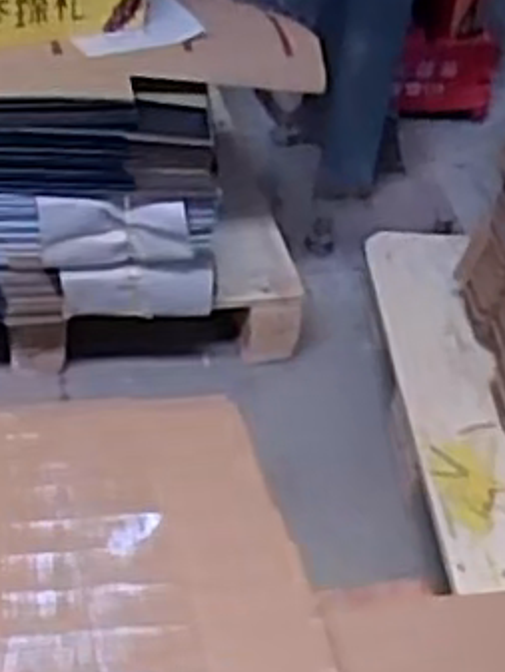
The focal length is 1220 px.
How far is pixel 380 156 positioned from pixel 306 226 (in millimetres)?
264

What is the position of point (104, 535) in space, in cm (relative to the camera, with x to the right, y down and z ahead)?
(-7.8, 10.4, 64.3)

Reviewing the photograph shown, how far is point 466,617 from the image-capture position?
0.637 meters

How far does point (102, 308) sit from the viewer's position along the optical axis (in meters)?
1.748

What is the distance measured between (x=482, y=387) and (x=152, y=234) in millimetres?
534

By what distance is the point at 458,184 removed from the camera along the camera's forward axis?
2446mm

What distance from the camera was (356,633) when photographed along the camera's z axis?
2.014 ft

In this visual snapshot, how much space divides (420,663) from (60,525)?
19.2cm

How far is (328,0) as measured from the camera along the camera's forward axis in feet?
7.289

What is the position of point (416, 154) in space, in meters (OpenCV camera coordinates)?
(0.326, -0.366, 2.459)

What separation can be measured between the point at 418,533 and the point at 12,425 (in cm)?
118.8

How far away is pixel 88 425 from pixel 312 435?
1131 millimetres

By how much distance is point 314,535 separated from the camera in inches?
70.35

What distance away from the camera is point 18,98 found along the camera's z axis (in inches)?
56.78

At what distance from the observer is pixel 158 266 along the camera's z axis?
1.690 m

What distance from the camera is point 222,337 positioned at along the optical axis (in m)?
1.947

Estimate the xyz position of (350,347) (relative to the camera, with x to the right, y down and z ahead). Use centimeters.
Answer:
(15.0, 1.6, 192.5)

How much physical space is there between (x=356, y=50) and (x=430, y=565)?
95.3 centimetres
